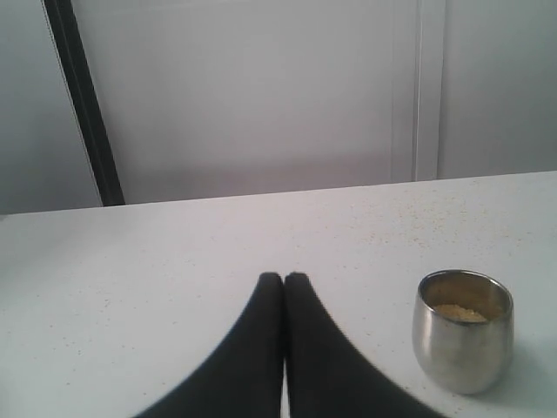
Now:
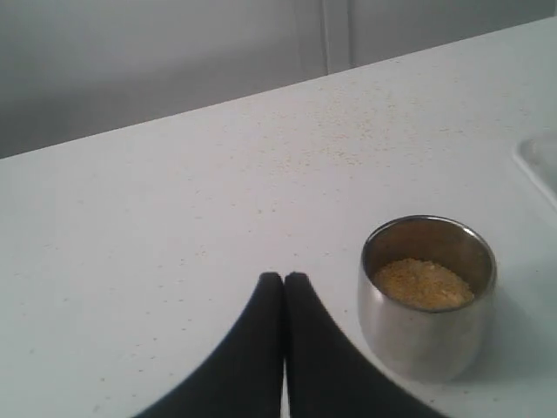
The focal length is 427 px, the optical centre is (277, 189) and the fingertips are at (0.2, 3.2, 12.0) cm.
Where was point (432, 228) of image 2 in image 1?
[471, 282]
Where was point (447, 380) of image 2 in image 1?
[474, 392]
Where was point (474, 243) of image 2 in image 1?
[498, 290]
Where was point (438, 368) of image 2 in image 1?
[465, 376]
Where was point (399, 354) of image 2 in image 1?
[438, 361]
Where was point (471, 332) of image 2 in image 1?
[488, 347]
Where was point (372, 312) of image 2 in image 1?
[425, 333]
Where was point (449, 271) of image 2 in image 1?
[483, 318]
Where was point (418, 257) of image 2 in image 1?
[462, 305]
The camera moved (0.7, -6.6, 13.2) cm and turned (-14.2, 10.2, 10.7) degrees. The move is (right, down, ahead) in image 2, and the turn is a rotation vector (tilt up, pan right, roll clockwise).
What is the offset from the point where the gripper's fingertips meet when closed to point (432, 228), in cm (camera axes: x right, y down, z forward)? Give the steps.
Match in image 1: (471, 282)
Lens distortion: small
With the camera's turn undone = (471, 282) rotated by (14.2, -10.2, -10.7) degrees = (387, 145)
Parallax in y = 145 - 228 = -83 px
Pixels from centre = 145 - 189 = -44 px
Depth = (focal length · move down - pixels from centre · move ahead) / parallax = (427 · (-6.6) - (-44) · 13.2) / (-83) = (-2818.2 - (-580.8)) / (-83) = -2237.4 / (-83) = 27.0 cm
Right of the camera = (x - centre x) · depth / focal length = (432 - 277) · 27.0 / 427 = 9.8 cm
Down from the camera = (y - centre y) · depth / focal length = (228 - 189) · 27.0 / 427 = 2.5 cm
From the fingertips = (right, down, depth) - fingertips = (9.8, 2.5, 27.0) - (0.2, 3.2, 12.0) = (9.6, -0.7, 15.0) cm
Between the fingers? no
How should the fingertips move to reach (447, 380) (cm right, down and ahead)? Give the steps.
Match in image 1: (474, 392)
Lens distortion: small
With the camera's turn undone = (474, 392) rotated by (14.2, -10.2, -10.7) degrees = (398, 238)
Parallax in y = 238 - 380 = -142 px
Pixels from centre = 238 - 189 = 49 px
Depth = (focal length · move down - pixels from centre · move ahead) / parallax = (427 · (-6.6) - 49 · 13.2) / (-142) = (-2818.2 - 646.8) / (-142) = -3465 / (-142) = 24.4 cm
Right of the camera ≈ 9.6 cm
Down from the camera ≈ 10.7 cm
From the fingertips = (right, down, depth) - fingertips = (9.6, 10.7, 24.4) - (0.2, 3.2, 12.0) = (9.4, 7.5, 12.4) cm
Between the fingers? no
